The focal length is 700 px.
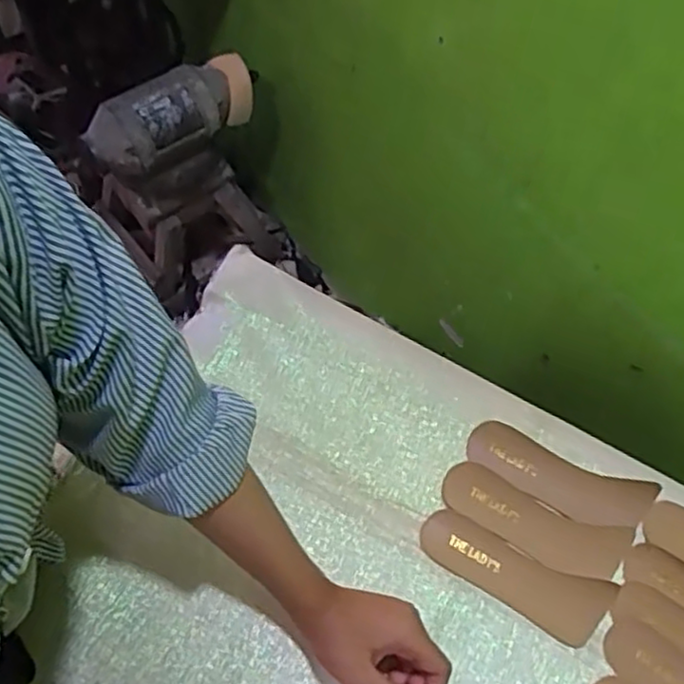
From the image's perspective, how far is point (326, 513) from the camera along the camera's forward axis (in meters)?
0.585

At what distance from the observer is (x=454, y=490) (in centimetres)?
59.0

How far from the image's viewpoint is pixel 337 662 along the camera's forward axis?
482 mm

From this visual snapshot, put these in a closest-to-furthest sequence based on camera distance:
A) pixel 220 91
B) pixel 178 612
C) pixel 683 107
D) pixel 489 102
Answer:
1. pixel 178 612
2. pixel 683 107
3. pixel 489 102
4. pixel 220 91

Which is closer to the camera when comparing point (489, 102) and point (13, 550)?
point (13, 550)

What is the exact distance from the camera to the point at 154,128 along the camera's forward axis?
109.0cm

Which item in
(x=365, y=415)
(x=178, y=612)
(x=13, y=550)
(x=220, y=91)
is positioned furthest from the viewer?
(x=220, y=91)

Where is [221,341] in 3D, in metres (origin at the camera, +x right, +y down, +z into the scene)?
(-0.111, 0.000, 0.648)

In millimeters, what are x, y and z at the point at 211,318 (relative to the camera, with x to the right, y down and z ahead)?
(-122, -22, 657)

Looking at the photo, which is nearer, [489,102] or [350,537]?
[350,537]

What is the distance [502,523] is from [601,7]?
52.1cm

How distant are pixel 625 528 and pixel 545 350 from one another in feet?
1.600

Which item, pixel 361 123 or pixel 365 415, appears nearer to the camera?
pixel 365 415

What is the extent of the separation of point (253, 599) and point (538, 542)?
0.766 feet

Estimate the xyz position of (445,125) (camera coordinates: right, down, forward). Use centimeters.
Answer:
(14.3, -29.9, 97.2)

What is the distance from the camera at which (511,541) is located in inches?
22.63

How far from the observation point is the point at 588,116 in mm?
785

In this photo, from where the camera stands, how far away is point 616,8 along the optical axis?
701 mm

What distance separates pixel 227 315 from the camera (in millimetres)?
660

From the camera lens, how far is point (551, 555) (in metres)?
0.569

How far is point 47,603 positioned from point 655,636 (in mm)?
465

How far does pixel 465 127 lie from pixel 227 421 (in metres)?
0.638

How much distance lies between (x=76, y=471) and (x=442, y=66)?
0.676 metres
